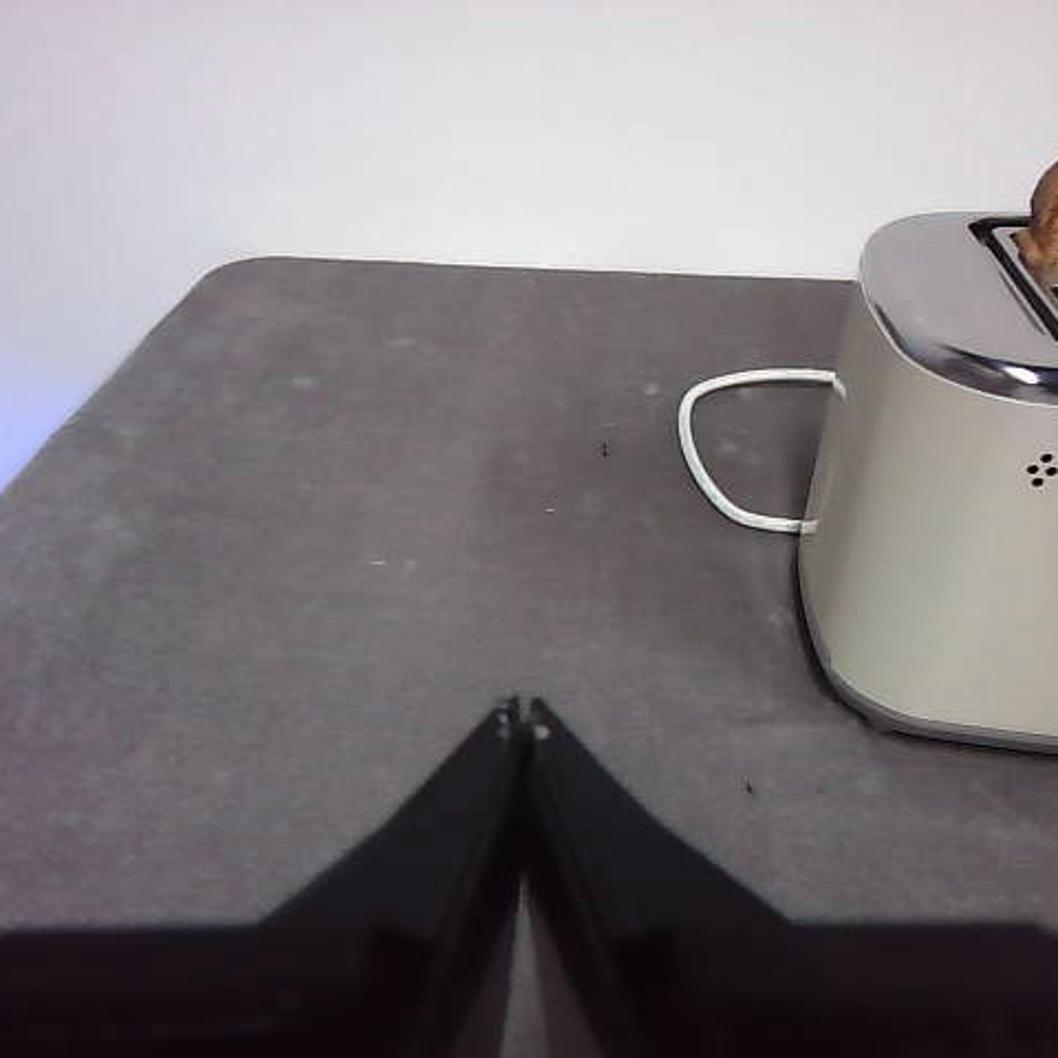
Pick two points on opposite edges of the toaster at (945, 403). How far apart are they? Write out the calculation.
Physical size ≈ 21.6 cm
Opposite edges: (945, 214), (945, 737)
Apparent size = 737 − 214 = 523 px
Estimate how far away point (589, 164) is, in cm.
79.9
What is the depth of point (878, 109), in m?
0.756
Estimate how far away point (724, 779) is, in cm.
41.6
